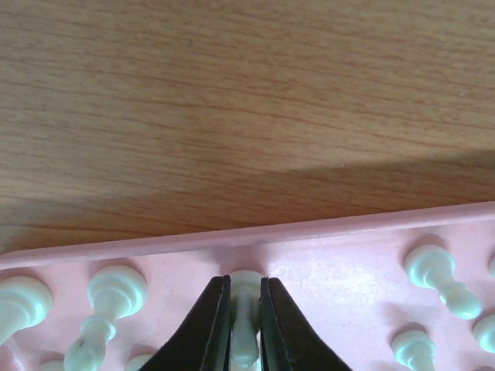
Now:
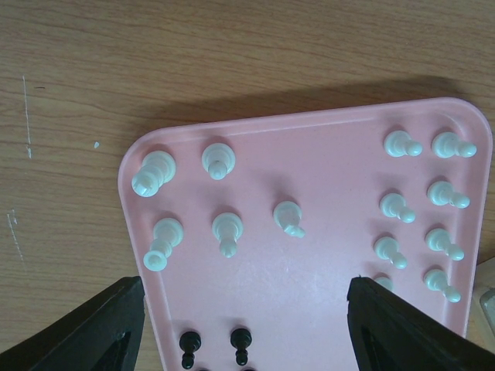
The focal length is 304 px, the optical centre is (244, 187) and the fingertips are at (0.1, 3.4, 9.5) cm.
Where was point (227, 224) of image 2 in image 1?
out of view
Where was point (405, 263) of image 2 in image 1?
out of view
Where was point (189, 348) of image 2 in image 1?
out of view
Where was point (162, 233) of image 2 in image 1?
out of view
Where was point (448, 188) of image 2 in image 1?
out of view
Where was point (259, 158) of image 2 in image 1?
[189, 285]
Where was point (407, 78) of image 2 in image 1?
[458, 156]
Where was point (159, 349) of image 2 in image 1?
out of view
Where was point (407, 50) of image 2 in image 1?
[461, 107]
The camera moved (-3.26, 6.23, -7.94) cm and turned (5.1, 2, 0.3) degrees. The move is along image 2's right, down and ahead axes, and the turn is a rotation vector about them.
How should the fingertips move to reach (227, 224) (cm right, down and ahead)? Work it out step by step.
Same point in image 1: out of view, so can't triangulate
Depth ≈ 18.7 cm
Right of the camera = (x − centre x) × depth / focal length = (227 − 244) × 18.7 / 304 = -1.0 cm
Down from the camera = (y − centre y) × depth / focal length = (224 − 187) × 18.7 / 304 = 2.3 cm
Offset = (right, down, depth) − fingertips = (-1.0, 2.3, 18.7) − (0.1, 3.4, 9.5) = (-1.1, -1.1, 9.2) cm
If I closed now, would that point be between the fingertips? no
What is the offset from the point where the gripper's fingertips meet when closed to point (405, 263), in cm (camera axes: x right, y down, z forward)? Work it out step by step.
Same point in image 1: out of view, so can't triangulate
Depth ≈ 18.5 cm
Right of the camera = (x − centre x) × depth / focal length = (405 − 244) × 18.5 / 304 = 9.8 cm
Down from the camera = (y − centre y) × depth / focal length = (263 − 187) × 18.5 / 304 = 4.6 cm
Offset = (right, down, depth) − fingertips = (9.8, 4.6, 18.5) − (0.1, 3.4, 9.5) = (9.7, 1.2, 9.0) cm
If I closed now, would that point be between the fingertips? no
